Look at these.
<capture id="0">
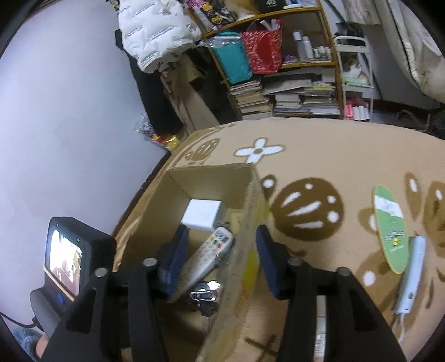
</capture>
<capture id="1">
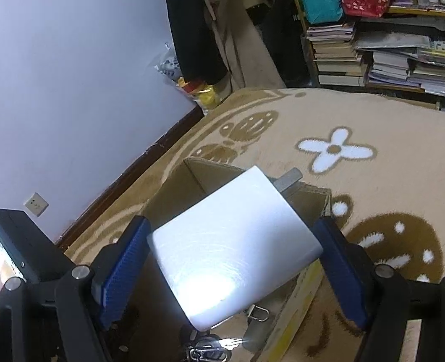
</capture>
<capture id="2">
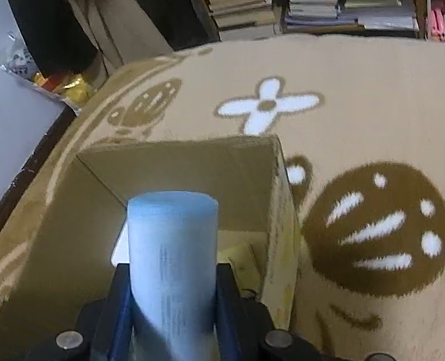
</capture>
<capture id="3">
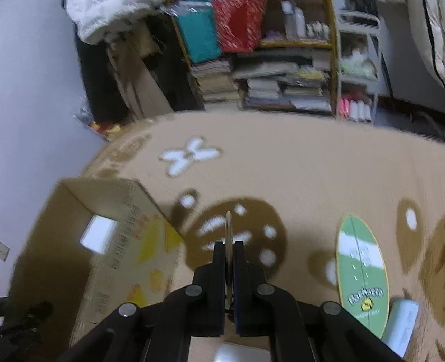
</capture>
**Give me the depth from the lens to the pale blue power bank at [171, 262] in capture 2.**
Approx. 9.7 centimetres.

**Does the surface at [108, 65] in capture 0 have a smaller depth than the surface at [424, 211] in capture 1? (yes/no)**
No.

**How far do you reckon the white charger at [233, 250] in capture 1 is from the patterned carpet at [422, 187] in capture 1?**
Approx. 26.3 centimetres.

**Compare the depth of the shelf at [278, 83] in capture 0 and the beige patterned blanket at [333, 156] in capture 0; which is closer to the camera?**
The beige patterned blanket.

